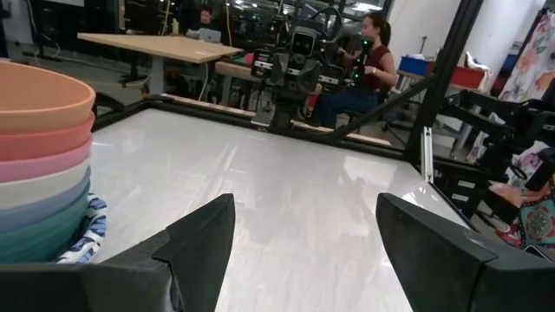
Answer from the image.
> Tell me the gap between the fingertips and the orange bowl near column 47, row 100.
That's about 11 inches.
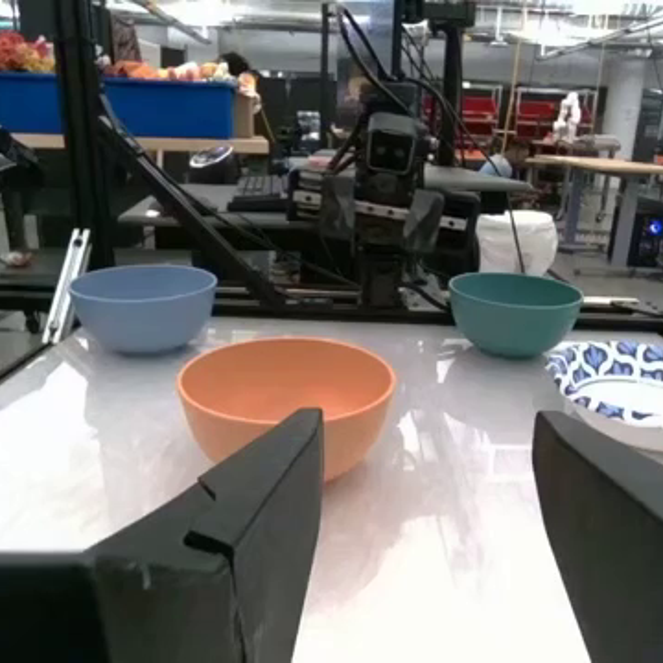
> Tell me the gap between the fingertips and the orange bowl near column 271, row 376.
That's about 16 inches.
